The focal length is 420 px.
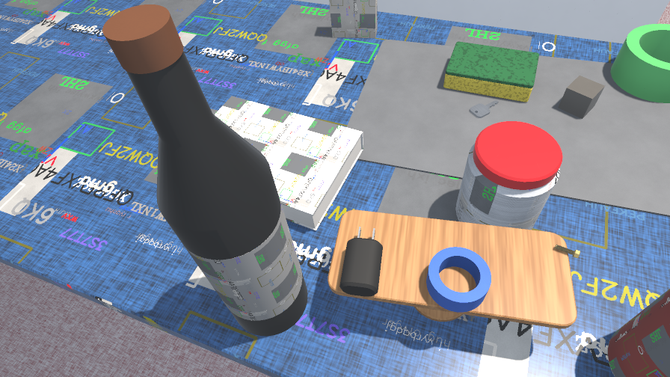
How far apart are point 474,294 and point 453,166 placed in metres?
0.217

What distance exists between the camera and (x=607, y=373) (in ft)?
1.178

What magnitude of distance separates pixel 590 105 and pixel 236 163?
1.558 ft

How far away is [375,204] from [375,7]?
34.3 centimetres

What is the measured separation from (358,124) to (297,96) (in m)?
0.110

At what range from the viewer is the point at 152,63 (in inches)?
7.51

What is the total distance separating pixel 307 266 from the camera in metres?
0.445

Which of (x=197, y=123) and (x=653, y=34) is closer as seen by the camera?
(x=197, y=123)

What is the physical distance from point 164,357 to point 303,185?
800mm

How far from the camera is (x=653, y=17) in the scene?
857mm

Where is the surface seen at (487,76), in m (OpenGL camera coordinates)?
(0.202, 0.148, -0.560)

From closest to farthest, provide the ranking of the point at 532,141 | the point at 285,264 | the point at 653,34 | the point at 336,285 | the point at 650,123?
the point at 285,264
the point at 336,285
the point at 532,141
the point at 650,123
the point at 653,34

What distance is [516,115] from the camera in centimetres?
55.3

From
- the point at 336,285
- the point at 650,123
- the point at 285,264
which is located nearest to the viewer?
the point at 285,264

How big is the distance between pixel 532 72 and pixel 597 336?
338 mm

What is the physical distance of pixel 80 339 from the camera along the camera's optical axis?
3.545 ft

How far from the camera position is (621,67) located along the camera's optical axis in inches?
22.10

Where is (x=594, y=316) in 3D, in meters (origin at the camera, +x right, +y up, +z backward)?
(0.238, -0.118, -0.389)

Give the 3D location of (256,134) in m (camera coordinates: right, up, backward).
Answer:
(-0.098, 0.067, -0.525)

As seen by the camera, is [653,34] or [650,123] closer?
[650,123]

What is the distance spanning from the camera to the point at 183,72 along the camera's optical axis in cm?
20.6

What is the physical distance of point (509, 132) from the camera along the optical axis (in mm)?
395
